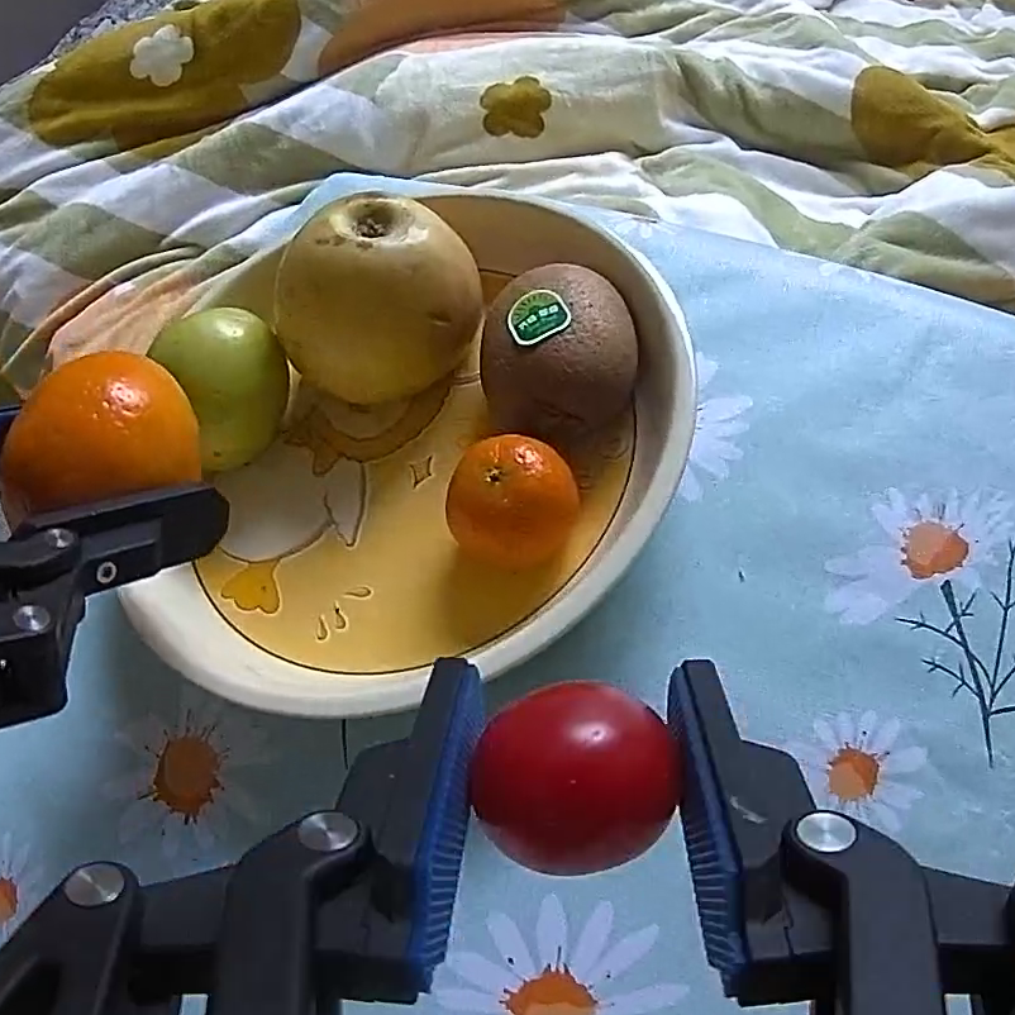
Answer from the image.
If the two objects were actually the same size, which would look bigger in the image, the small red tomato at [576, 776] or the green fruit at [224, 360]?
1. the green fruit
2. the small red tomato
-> 2. the small red tomato
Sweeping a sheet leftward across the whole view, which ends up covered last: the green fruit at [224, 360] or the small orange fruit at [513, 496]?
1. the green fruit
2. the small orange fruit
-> 1. the green fruit
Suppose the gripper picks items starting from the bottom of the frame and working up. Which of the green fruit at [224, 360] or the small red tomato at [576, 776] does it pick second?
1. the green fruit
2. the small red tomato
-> 1. the green fruit
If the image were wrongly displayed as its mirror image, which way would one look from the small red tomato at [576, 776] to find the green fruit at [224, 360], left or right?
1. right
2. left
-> 1. right
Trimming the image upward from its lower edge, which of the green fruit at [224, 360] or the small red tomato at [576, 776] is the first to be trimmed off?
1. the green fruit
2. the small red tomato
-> 2. the small red tomato
